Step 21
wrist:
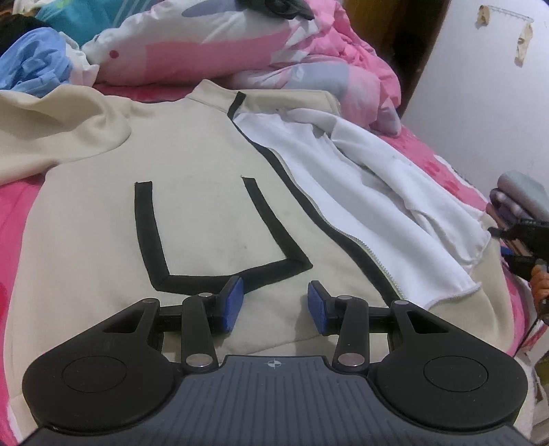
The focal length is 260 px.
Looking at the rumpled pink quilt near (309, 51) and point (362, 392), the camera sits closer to point (362, 392).
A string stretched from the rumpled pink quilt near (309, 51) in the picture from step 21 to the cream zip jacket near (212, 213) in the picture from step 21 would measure 51.9 cm.
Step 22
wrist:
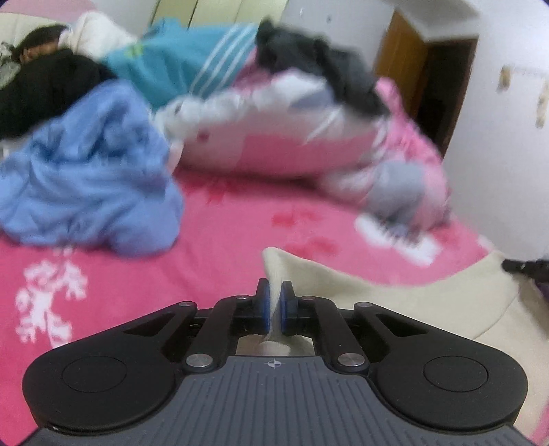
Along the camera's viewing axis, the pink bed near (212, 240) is 30.9 cm out.
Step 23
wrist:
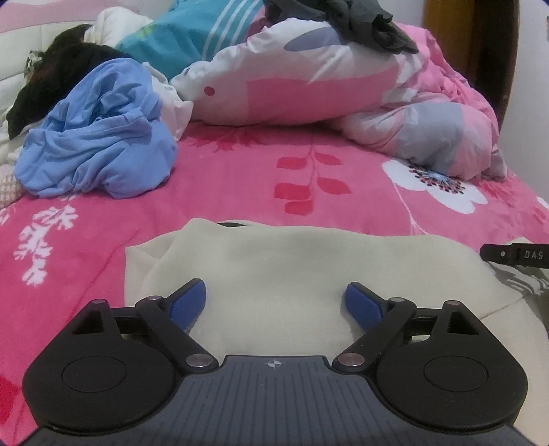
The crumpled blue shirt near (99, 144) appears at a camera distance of 23.1 cm.
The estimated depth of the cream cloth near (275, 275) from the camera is 14.6 cm.
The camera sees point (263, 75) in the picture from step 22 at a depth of 49.3 cm.
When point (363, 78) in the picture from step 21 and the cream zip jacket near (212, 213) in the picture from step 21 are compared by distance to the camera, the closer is the cream zip jacket near (212, 213) in the picture from step 21.
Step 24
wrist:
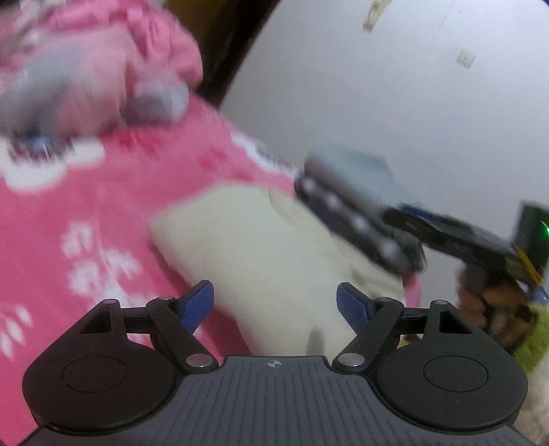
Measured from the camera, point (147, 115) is 46.3 cm away.
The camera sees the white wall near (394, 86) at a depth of 109.9 cm.
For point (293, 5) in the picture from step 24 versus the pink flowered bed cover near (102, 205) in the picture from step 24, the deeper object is point (293, 5) in the picture from step 24.
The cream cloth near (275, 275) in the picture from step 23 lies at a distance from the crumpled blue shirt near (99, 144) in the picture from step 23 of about 24.7 cm.
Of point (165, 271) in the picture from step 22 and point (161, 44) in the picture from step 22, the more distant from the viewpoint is point (161, 44) in the picture from step 22.
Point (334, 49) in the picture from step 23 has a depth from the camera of 34.8 cm.
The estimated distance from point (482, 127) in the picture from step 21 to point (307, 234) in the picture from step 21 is 168.7 cm.
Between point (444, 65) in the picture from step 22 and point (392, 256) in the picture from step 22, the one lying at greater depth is point (444, 65) in the picture from step 22.
